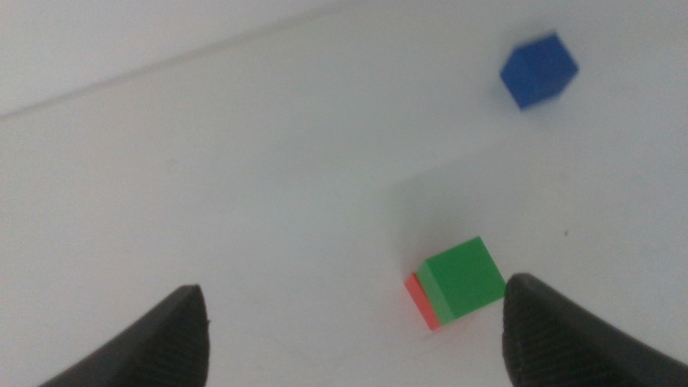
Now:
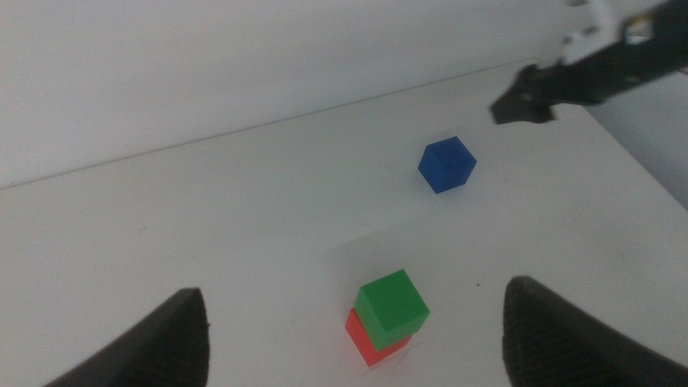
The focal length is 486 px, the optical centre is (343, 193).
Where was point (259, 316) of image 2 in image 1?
[306, 268]
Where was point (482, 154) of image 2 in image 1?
[587, 53]
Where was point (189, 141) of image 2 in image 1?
[217, 48]
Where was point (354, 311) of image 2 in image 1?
[415, 276]
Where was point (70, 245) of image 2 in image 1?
[93, 183]
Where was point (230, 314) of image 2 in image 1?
[273, 265]
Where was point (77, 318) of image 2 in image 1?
[108, 269]
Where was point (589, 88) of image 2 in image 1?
moved
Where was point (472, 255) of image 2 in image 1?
[563, 193]
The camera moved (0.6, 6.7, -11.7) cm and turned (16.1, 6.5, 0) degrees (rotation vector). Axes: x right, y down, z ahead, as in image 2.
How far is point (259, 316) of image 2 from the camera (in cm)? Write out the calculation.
Same point in image 1: (306, 268)
Lens distortion: small
With the camera's turn undone = (306, 268) rotated by (-16.1, -6.5, 0) degrees = (243, 421)
Shift in y = 421 - 316 = 105 px
Pixels from centre = 421 - 193 = 228 px
Depth = (focal length * move down - pixels from centre * move ahead) / shift = (486 * 6.7 - 228 * (-11.7)) / 105 = (3256.2 - (-2667.6)) / 105 = 5923.8 / 105 = 56.4 cm
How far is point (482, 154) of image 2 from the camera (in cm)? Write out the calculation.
Same point in image 1: (587, 53)
Lens distortion: small
With the camera's turn undone = (587, 53) rotated by (-16.1, -6.5, 0) degrees = (514, 197)
Shift in y = 197 - 154 = 43 px
Pixels from centre = 197 - 193 = 4 px
Depth = (focal length * move down - pixels from centre * move ahead) / shift = (486 * 6.7 - 4 * (-11.7)) / 43 = (3256.2 - (-46.8)) / 43 = 3303 / 43 = 76.8 cm
